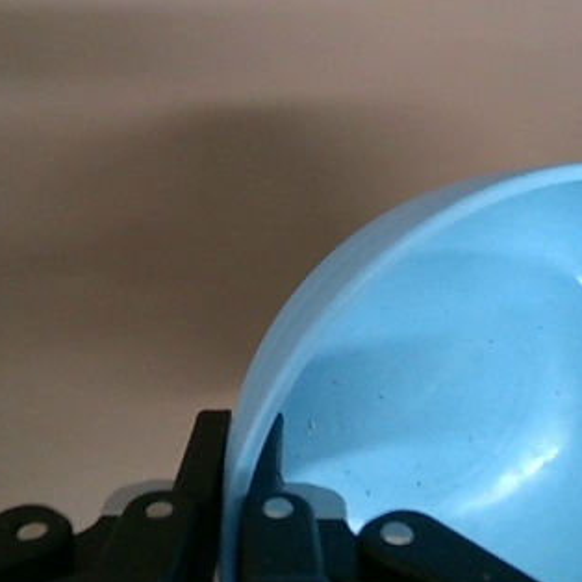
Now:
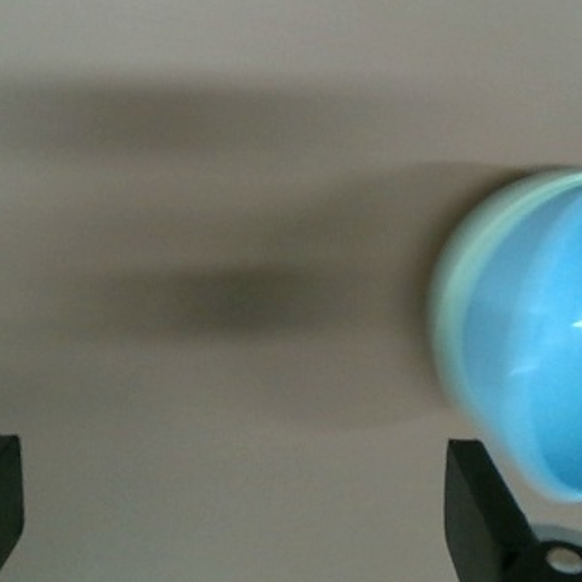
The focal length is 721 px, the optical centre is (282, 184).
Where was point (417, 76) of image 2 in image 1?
[436, 135]
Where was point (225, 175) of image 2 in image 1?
[262, 241]
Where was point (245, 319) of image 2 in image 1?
hidden
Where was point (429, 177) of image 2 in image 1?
hidden
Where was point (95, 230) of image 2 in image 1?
[140, 304]
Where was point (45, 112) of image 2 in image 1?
[89, 198]
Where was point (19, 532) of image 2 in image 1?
on the gripper
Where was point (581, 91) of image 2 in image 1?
[575, 136]
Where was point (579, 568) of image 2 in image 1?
on the gripper
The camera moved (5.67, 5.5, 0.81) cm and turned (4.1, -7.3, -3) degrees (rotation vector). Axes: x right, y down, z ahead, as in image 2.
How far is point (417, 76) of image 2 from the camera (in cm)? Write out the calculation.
In image 1: (436, 135)
Lens distortion: small
Corrected for the turn = (436, 135) rotated by (-4.1, 7.3, 3) degrees = (536, 197)
Parallax in y = 197 - 76 = 121 px
Pixels from centre = 197 - 184 = 13 px
Depth = (focal length · move down - pixels from centre · move ahead) / parallax = (721 · 5.5 - 13 · 0.81) / 121 = (3965.5 - 10.53) / 121 = 3954.97 / 121 = 32.7 cm
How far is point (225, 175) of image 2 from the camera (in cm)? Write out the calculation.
In image 1: (262, 241)
Lens distortion: small
Corrected for the turn = (262, 241) rotated by (-4.1, 7.3, 3) degrees = (350, 295)
Parallax in x = 350 - 225 = 125 px
Pixels from centre = 350 - 282 = 68 px
Depth = (focal length · move right - pixels from centre · move ahead) / parallax = (721 · 5.67 - 68 · 0.81) / 125 = (4088.07 - 55.08) / 125 = 4032.99 / 125 = 32.3 cm
